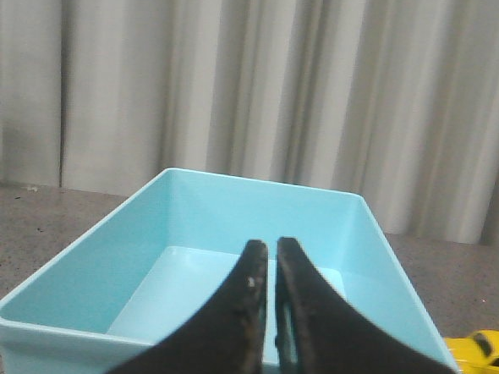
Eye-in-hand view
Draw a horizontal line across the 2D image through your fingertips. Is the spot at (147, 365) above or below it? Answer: In the 2D image, the spot at (147, 365) is below the fingertips.
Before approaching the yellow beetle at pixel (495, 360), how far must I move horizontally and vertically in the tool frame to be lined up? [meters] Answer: The in-plane displacement from the gripper axis to the yellow beetle at pixel (495, 360) amounts to 0.18 m to the right and 0.19 m down.
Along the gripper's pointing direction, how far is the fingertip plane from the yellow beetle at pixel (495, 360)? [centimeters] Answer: 16 cm or so.
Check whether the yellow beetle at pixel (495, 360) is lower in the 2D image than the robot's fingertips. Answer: Yes.
